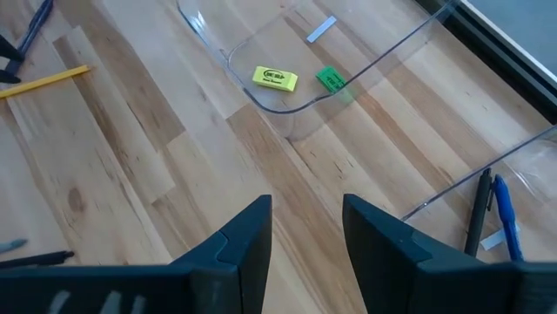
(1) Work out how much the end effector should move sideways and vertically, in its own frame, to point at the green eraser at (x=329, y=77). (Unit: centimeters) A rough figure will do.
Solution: Right: 4 cm / up: 3 cm
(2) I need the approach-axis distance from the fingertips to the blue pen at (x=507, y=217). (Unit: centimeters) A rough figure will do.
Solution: Approx. 14 cm
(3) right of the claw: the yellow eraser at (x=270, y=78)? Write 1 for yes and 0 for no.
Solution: 0
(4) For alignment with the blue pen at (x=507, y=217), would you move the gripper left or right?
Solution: Right
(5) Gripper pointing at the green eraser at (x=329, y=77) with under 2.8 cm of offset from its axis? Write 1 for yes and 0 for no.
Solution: 0
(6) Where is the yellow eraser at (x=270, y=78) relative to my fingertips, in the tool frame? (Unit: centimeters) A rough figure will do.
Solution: Left: 3 cm / up: 3 cm / forward: 25 cm
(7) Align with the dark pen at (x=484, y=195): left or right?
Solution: Right
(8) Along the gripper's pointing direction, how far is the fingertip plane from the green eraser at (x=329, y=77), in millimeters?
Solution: Approx. 240 mm
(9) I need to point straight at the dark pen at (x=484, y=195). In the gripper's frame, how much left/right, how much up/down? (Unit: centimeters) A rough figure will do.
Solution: Right: 19 cm / down: 8 cm
